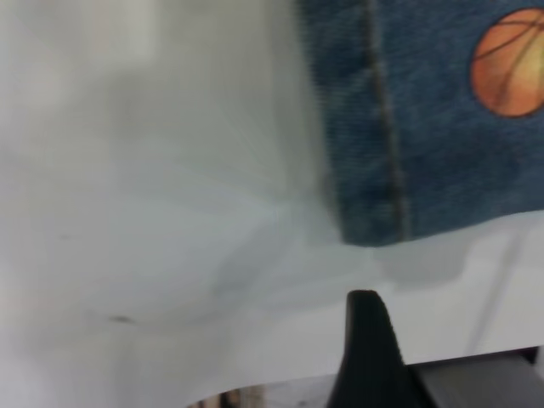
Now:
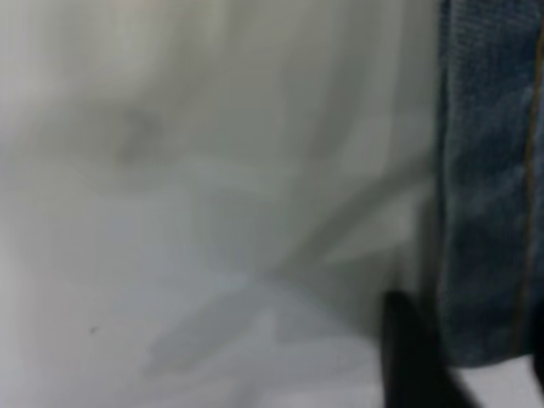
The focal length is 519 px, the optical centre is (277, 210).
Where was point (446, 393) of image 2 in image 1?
on the gripper
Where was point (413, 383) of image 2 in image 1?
on the gripper
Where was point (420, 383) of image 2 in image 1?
on the gripper
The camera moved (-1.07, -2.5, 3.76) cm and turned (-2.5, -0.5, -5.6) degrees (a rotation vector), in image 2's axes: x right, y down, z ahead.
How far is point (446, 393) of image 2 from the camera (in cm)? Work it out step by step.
Same point in image 1: it moves with the camera, so can't triangulate
Depth: about 8.5 cm
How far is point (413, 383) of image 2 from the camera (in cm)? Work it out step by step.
Same point in image 1: it moves with the camera, so can't triangulate
Depth: about 8.7 cm
